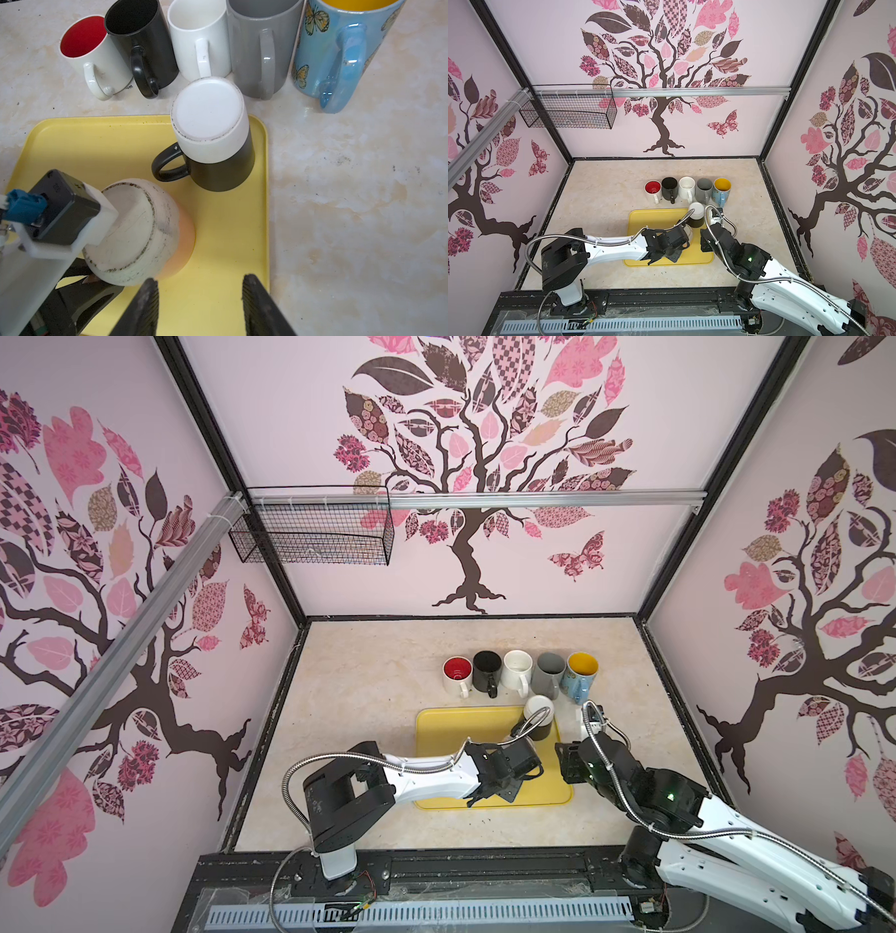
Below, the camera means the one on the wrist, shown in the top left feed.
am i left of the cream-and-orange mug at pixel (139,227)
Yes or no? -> No
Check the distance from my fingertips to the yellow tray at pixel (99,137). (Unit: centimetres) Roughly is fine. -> The yellow tray at pixel (99,137) is 31 cm away.
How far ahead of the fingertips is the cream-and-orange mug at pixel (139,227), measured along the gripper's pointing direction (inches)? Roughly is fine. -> About 3 in.
